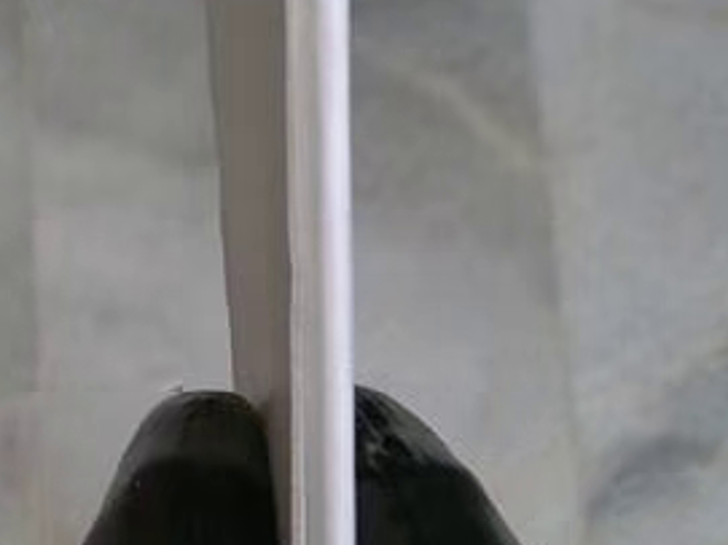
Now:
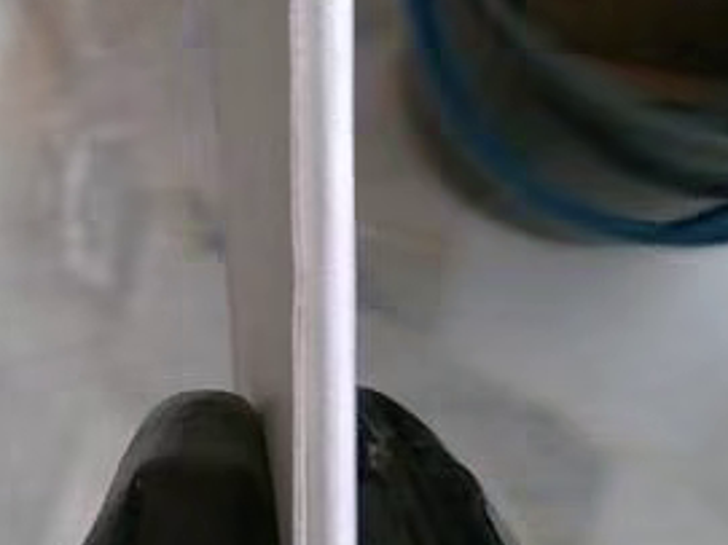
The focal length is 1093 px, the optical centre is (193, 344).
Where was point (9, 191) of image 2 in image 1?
out of view
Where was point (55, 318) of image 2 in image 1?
out of view
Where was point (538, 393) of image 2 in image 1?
out of view
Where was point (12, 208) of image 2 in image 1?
out of view
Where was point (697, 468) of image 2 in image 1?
out of view
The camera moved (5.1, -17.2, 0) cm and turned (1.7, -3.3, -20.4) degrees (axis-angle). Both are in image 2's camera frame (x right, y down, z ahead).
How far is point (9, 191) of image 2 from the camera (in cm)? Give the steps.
Match in image 1: out of view, so can't triangulate
Depth by eye ≈ 72.3 cm
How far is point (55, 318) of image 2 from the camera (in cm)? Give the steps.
Match in image 1: out of view, so can't triangulate
Depth by eye ≈ 70.7 cm
